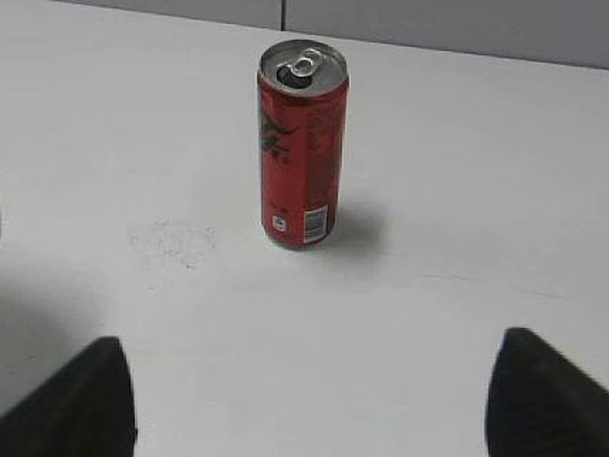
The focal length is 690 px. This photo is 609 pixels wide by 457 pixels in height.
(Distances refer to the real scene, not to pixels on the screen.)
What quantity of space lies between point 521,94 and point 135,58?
34.9 centimetres

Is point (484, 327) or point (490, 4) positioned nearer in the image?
point (484, 327)

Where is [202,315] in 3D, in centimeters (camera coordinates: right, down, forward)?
(-6.7, 5.8, 46.0)

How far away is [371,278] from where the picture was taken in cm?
48.2

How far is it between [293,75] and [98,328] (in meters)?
0.204

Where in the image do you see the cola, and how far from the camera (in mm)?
[301, 146], 424 mm

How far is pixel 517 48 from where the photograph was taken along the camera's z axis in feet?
2.132

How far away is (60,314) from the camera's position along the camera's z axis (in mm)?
460

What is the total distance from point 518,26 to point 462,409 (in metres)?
0.376

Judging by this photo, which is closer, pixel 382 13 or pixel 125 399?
pixel 125 399

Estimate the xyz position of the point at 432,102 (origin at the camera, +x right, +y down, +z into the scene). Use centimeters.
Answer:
(11.2, -11.0, 61.1)

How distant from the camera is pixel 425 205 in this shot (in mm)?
529

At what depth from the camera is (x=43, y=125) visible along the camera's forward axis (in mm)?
583

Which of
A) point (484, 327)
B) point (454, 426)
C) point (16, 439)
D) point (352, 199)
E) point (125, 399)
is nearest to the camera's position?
point (16, 439)

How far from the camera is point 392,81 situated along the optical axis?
2.071ft

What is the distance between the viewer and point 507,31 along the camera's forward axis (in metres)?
0.638

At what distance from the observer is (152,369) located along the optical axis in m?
0.434

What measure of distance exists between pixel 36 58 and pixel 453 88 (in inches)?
14.83
